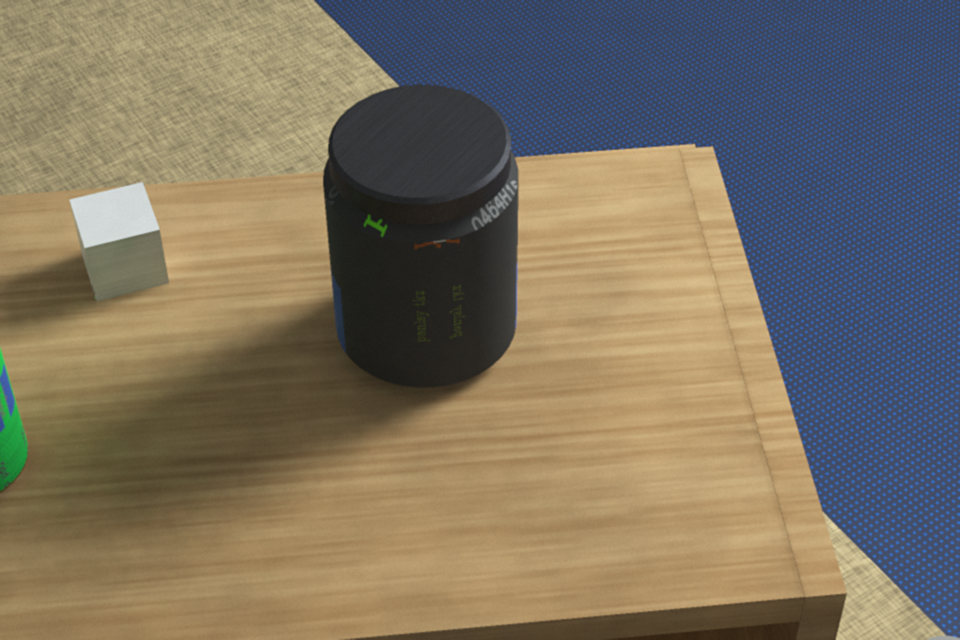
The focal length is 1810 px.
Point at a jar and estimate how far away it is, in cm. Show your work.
Location: (422, 234)
Opposite edges: (421, 85), (421, 386)
Apparent span = 386 - 85 = 301 px
Actual span ≈ 13.3 cm
Distance from the camera = focal length · actual span / apparent span = 1810 · 13.3 / 301 = 80.0 cm
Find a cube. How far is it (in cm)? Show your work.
Location: (120, 241)
Opposite edges: (108, 190), (132, 291)
Apparent span = √((132 - 108)² + (291 - 190)²) = 104 px
Actual span ≈ 4.9 cm
Distance from the camera = focal length · actual span / apparent span = 1810 · 4.9 / 104 = 85.3 cm
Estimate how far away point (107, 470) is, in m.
0.783
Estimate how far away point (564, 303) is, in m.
0.852
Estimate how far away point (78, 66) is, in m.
1.471
